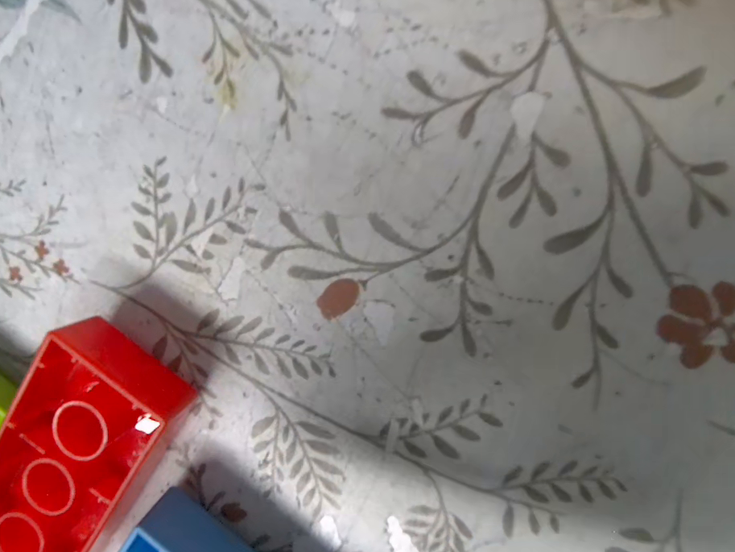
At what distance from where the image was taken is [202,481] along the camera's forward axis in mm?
137

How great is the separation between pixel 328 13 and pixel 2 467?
0.403 feet

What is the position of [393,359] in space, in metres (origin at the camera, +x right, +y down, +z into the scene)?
(0.006, 0.019, 0.130)

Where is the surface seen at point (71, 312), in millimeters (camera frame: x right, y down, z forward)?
(-77, 9, 135)

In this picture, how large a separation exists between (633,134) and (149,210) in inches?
4.35

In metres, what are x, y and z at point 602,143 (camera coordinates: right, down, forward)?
(0.049, -0.026, 0.121)

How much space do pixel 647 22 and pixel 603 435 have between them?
0.083 metres

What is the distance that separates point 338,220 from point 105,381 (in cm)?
6.1

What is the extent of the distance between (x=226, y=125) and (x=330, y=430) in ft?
0.239

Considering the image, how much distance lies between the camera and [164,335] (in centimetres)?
13.4

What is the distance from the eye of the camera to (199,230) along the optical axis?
130 mm

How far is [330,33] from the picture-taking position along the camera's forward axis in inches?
4.86

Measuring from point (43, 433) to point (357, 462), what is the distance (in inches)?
2.98

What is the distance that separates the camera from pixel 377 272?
5.04 inches

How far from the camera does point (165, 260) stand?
0.433 ft

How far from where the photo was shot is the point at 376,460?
0.133 meters

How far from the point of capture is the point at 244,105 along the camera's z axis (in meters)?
0.127

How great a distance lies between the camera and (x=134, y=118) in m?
0.129
